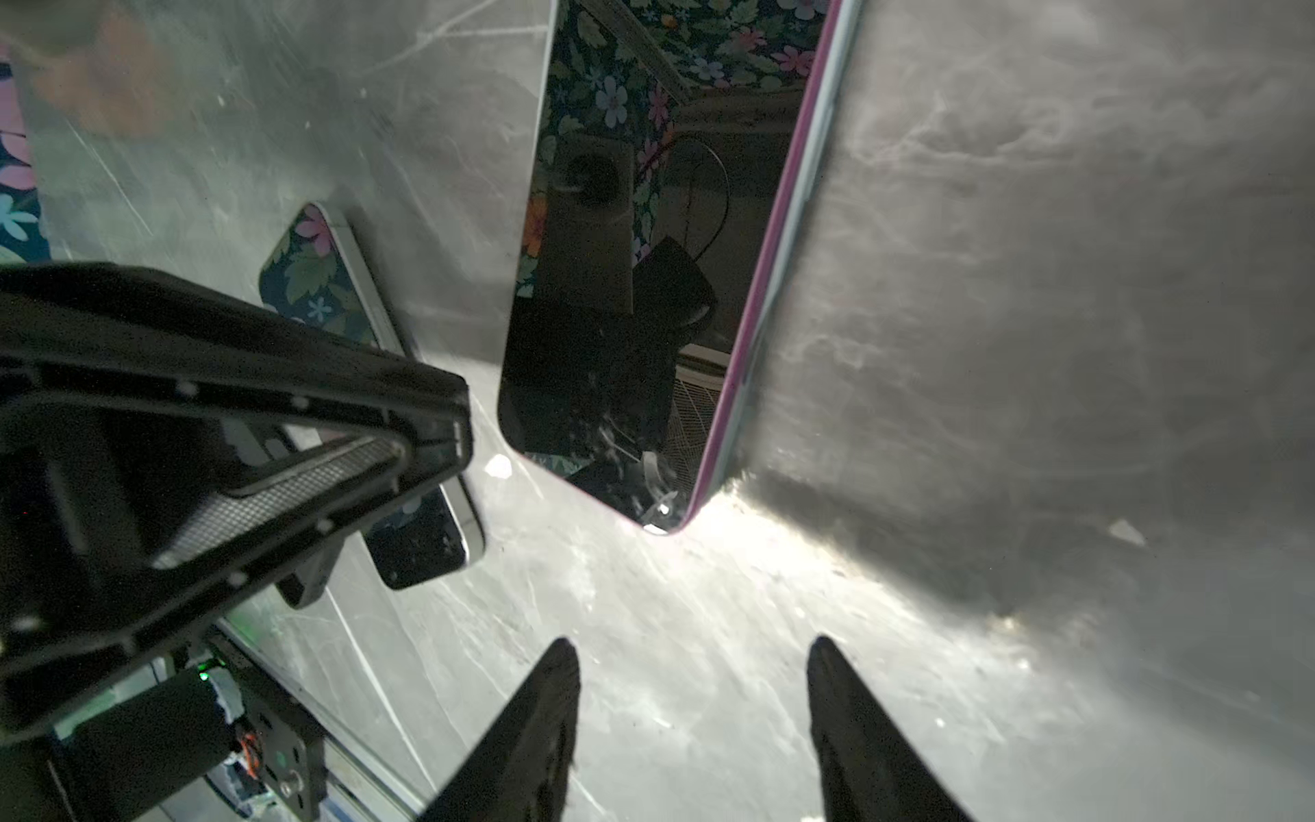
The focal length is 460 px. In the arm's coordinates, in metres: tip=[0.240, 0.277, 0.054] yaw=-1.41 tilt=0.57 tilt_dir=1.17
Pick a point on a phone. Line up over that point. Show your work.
Phone: at (687, 90)
Going straight down, the gripper lands at: (752, 563)
Gap right in the picture ~ -0.014 m
Gap up in the picture ~ 0.114 m
Picture right, in the arm's axes = (cos(yaw), sin(yaw)) = (cos(-1.41), sin(-1.41)) = (0.160, -0.987)
Picture up, in the arm's axes = (-sin(yaw), cos(yaw)) = (0.987, 0.160)
Move = gap right * picture right + gap up * picture up = -0.014 * (0.160, -0.987) + 0.114 * (0.987, 0.160) = (0.110, 0.032) m
New position = tip + move = (0.240, 0.277) + (0.110, 0.032) = (0.350, 0.309) m
Length of the move = sqrt(0.110**2 + 0.032**2) = 0.115 m
Lined up before the move (within 0.02 m)? 0.115 >= 0.02, so no
